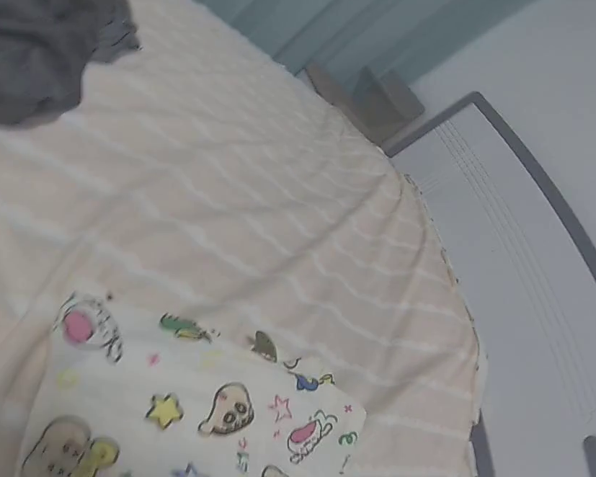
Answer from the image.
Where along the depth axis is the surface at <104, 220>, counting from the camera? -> The camera is 30.9 cm from the surface at <104, 220>.
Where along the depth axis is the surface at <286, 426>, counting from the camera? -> The camera is 26.8 cm from the surface at <286, 426>.
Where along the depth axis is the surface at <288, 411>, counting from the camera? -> The camera is 27.3 cm from the surface at <288, 411>.
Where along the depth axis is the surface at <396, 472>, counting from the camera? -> The camera is 44.9 cm from the surface at <396, 472>.
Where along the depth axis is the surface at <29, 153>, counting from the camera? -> The camera is 28.9 cm from the surface at <29, 153>.
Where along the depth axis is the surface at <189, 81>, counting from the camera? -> The camera is 63.0 cm from the surface at <189, 81>.
